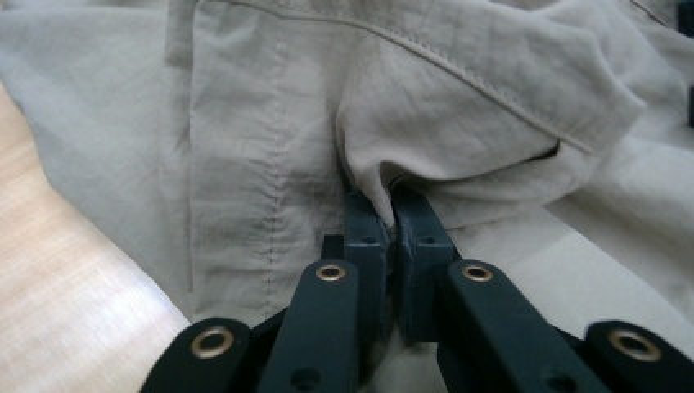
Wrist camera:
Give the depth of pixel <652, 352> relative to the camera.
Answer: 5.4 cm
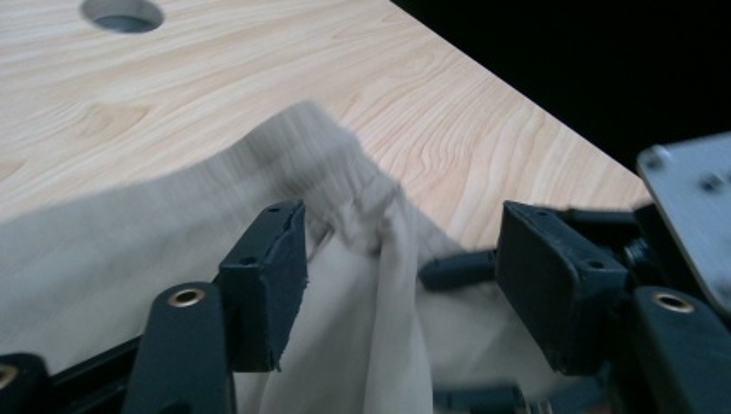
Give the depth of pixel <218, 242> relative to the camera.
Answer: 18.9 cm
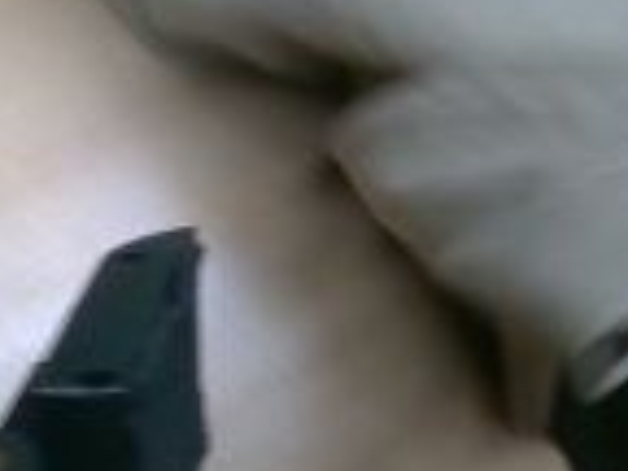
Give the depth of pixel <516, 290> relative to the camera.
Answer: 10.7 cm
